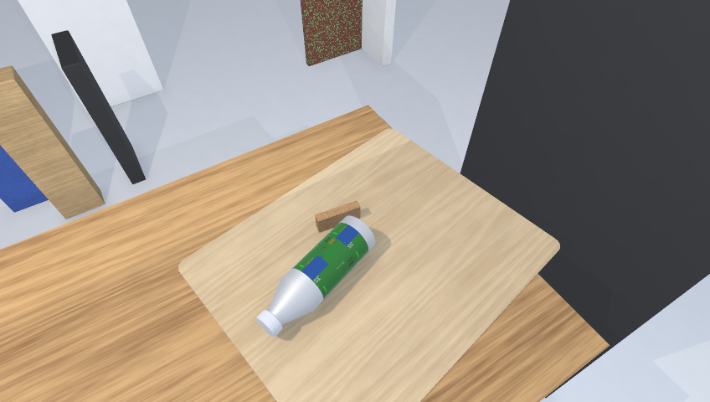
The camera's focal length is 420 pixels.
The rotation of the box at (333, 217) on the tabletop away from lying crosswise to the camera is 24 deg.
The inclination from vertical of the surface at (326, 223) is 1 deg.
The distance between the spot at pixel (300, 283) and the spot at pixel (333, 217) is 12 centimeters.
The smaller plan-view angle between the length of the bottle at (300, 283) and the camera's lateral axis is 51 deg.
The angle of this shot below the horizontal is 51 deg.
